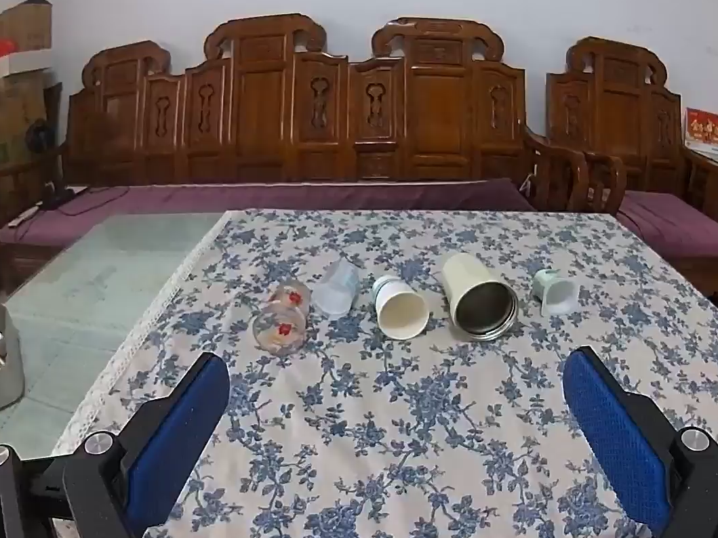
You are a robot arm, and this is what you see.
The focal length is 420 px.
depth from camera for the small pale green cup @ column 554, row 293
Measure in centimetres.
60.6 centimetres

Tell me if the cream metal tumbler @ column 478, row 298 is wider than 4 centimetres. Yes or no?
yes

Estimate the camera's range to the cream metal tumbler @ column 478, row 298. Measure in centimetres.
54.8 centimetres

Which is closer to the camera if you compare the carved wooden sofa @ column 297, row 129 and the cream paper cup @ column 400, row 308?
the cream paper cup

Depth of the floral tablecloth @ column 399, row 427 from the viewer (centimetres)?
41.4 centimetres

